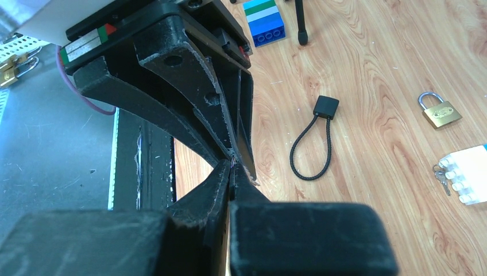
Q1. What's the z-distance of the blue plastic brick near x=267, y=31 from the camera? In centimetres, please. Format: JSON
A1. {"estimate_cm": 47.7}

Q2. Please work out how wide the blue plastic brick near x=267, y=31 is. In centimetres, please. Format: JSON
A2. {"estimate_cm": 6.2}

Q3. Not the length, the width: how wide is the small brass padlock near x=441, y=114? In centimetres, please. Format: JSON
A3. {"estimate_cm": 4.0}

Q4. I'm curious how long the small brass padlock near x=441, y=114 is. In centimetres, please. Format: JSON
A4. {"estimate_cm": 5.8}

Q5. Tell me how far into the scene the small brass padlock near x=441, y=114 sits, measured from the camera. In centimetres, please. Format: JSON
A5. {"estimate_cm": 35.4}

